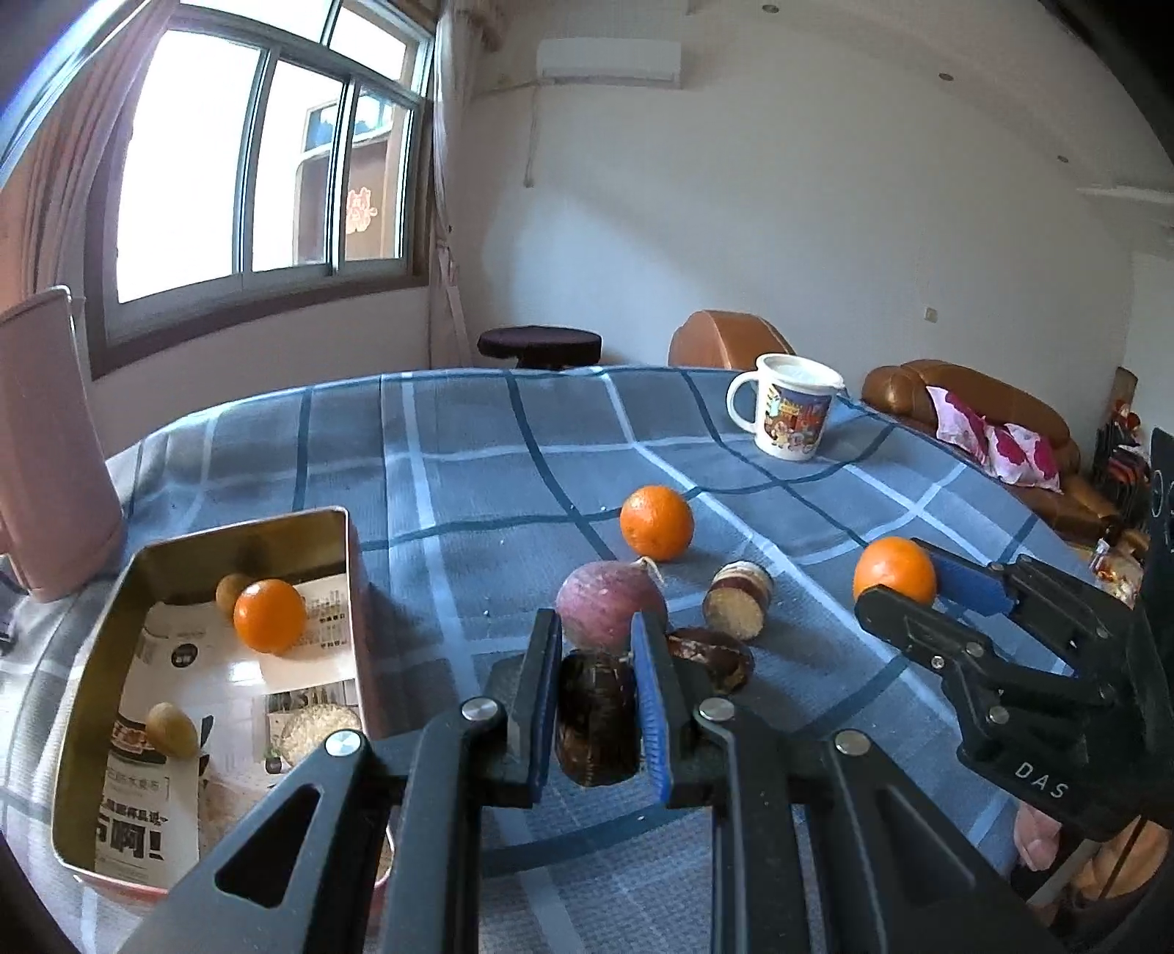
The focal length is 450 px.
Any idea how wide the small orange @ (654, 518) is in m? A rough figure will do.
0.05 meters
